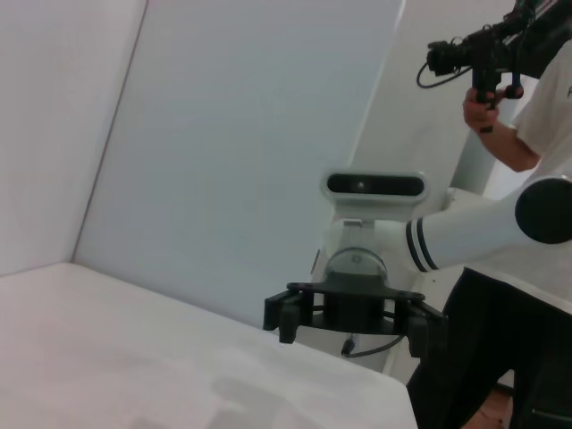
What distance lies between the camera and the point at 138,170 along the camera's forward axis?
2.945 feet

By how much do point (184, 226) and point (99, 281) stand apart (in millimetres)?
160

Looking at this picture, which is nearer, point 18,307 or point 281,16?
point 18,307

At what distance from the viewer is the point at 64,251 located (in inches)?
34.80

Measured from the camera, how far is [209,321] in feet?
2.82

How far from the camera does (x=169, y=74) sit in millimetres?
883

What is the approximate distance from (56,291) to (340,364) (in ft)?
1.43

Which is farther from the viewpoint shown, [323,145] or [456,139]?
[456,139]

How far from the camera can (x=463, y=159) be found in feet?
7.27

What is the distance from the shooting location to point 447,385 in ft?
3.66

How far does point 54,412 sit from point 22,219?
1.113 ft

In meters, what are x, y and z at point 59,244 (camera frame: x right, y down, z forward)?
(-0.345, 0.043, 0.857)

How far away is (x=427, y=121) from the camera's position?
6.119ft

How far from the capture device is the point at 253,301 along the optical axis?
90.2cm

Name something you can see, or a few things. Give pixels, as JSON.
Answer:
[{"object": "person", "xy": [536, 134]}]

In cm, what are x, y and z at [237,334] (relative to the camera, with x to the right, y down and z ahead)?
(-6.6, 18.1, 83.8)

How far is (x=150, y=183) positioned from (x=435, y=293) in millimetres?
1333

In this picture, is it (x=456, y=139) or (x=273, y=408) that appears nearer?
(x=273, y=408)
